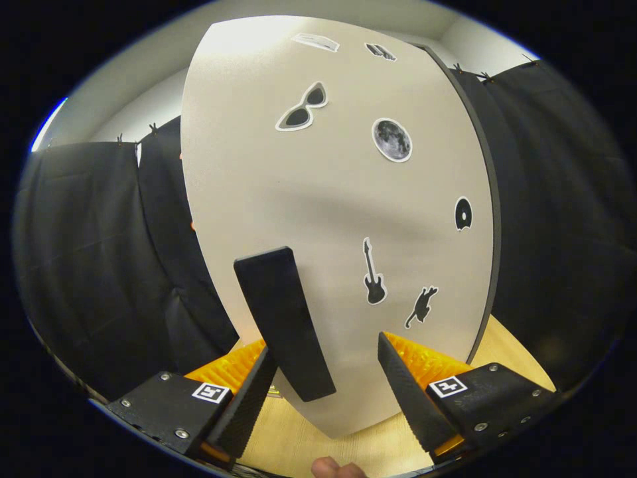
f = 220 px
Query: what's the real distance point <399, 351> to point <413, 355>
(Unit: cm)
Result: ~1.1cm
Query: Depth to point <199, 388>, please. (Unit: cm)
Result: ~6.3cm
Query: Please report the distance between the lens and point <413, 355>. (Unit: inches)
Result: ~4.0in
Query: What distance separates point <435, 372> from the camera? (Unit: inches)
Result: ~3.1in
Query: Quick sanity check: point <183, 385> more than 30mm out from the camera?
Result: Yes
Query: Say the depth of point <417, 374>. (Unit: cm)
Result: ~8.2cm
